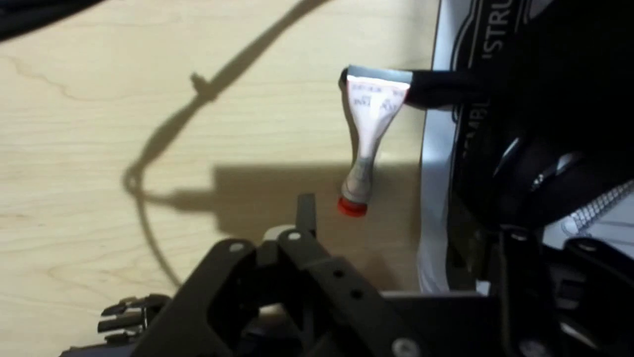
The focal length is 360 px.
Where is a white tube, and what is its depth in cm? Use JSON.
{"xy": [377, 86], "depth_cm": 16.5}
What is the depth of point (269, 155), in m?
0.207
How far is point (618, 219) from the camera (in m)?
0.190
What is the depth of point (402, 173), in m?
0.200
